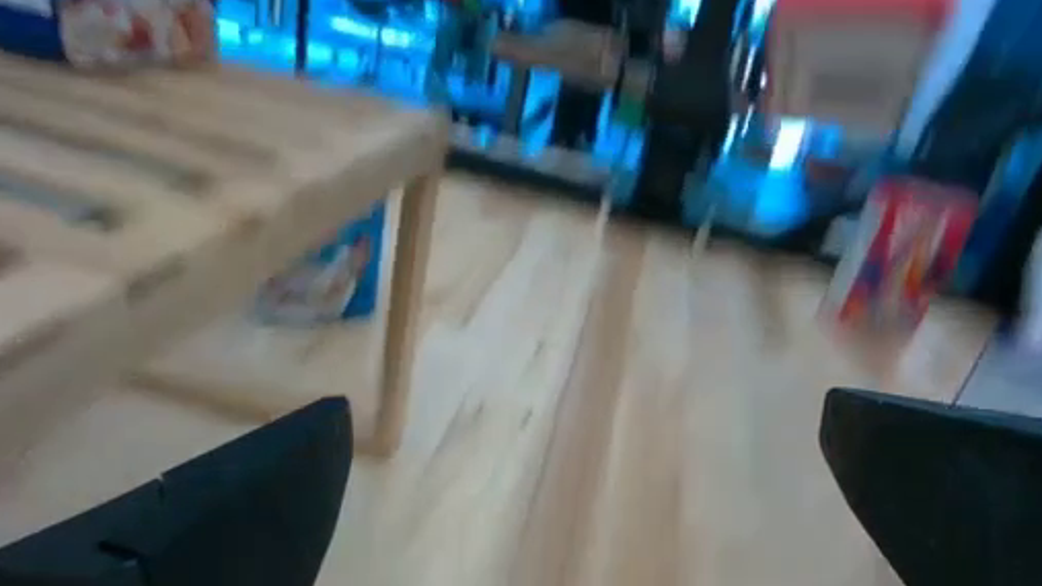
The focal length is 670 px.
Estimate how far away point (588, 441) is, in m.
0.383
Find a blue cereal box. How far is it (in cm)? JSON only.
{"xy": [91, 1], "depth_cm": 19.8}
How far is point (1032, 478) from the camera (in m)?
0.067
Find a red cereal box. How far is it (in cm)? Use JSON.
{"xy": [917, 218], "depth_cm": 56.3}
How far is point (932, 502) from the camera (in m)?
0.082
